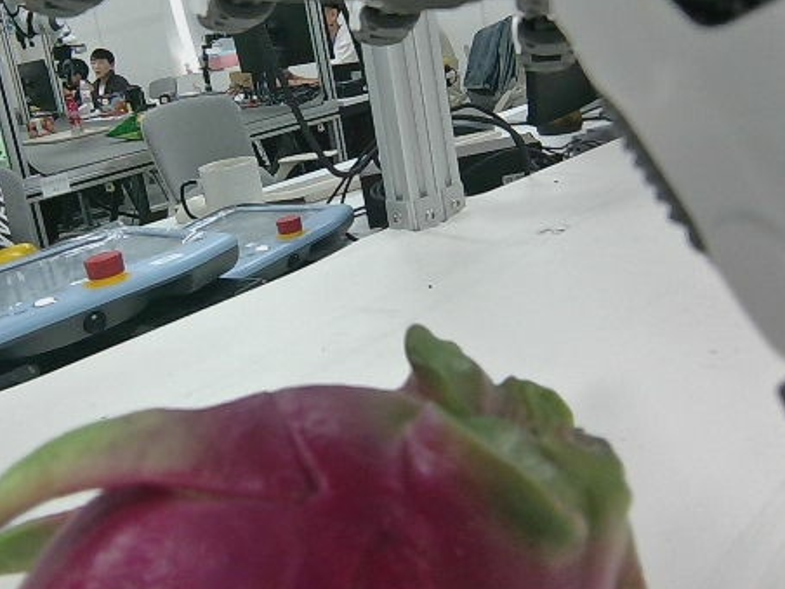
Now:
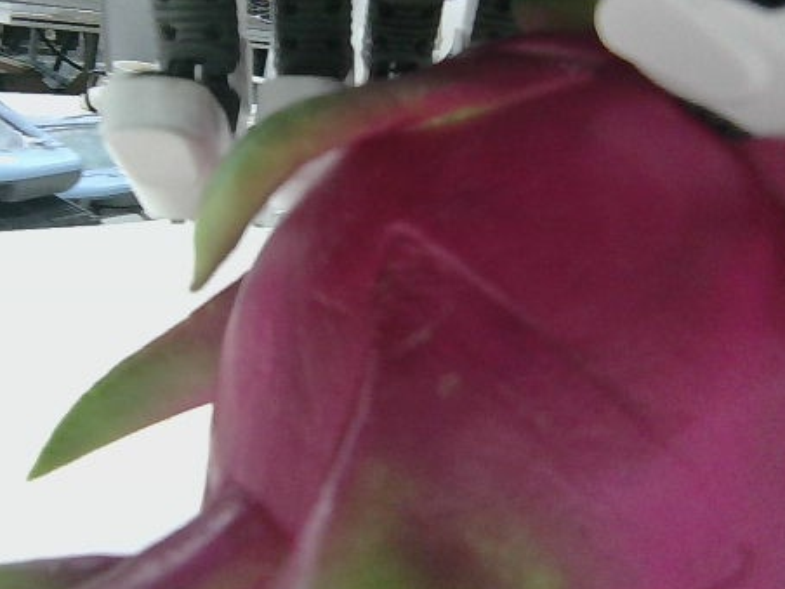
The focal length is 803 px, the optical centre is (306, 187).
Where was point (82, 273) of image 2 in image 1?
[296, 312]
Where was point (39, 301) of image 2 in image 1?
[277, 341]
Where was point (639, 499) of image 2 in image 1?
out of view
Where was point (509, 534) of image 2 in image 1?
out of view
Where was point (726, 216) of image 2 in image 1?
out of view
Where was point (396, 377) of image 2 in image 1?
out of view
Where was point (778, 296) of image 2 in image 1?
out of view
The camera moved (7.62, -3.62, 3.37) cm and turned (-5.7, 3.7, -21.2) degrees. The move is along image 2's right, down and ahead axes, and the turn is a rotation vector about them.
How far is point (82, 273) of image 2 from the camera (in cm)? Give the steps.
Same point in image 1: (296, 312)
Lens distortion: small
With the camera's turn undone = (296, 312) rotated by (5.7, -3.7, 21.2) degrees = (216, 212)
Parallax in x = 216 - 82 = 134 px
Pixels from centre = 216 - 306 = -90 px
Depth = (focal length · move right - pixels from centre · move ahead) / parallax = (803 · 7.62 - (-90) · 3.37) / 134 = (6118.86 - (-303.3)) / 134 = 6422.16 / 134 = 47.9 cm
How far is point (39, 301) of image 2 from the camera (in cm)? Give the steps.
Same point in image 1: (277, 341)
Lens distortion: small
With the camera's turn undone = (277, 341) rotated by (5.7, -3.7, 21.2) degrees = (188, 232)
Parallax in x = 188 - 39 = 149 px
Pixels from centre = 188 - 306 = -118 px
Depth = (focal length · move right - pixels from centre · move ahead) / parallax = (803 · 7.62 - (-118) · 3.37) / 149 = (6118.86 - (-397.66)) / 149 = 6516.52 / 149 = 43.7 cm
